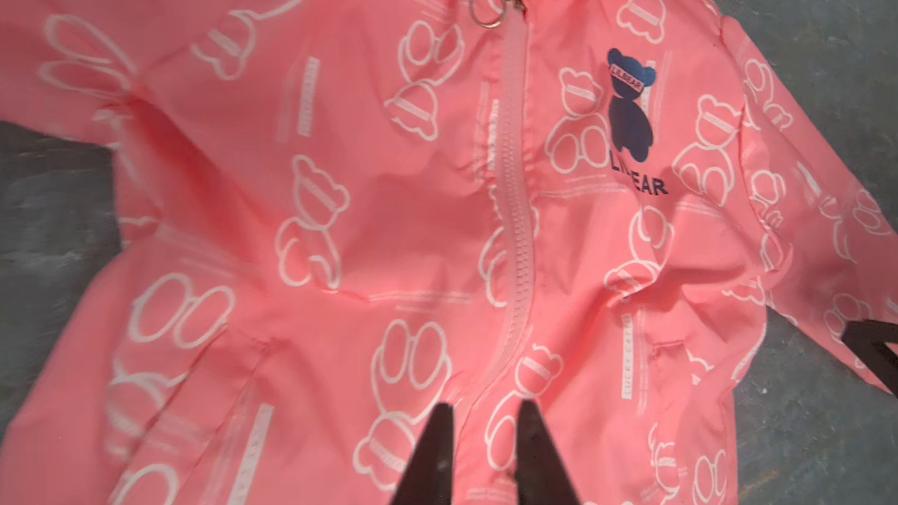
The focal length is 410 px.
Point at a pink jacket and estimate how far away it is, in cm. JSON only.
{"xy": [432, 206], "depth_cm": 21.1}
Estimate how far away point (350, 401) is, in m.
0.187
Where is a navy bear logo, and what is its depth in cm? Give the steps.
Position in the image: (631, 77)
Opposite edges: (631, 57), (631, 155)
Size in pixels = 155 - 57 = 98 px
Actual size: about 5.9 cm
Depth = focal length * actual size / size in pixels = 410 * 5.9 / 98 = 24.7 cm
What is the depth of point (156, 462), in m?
0.161
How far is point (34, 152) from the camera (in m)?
0.167
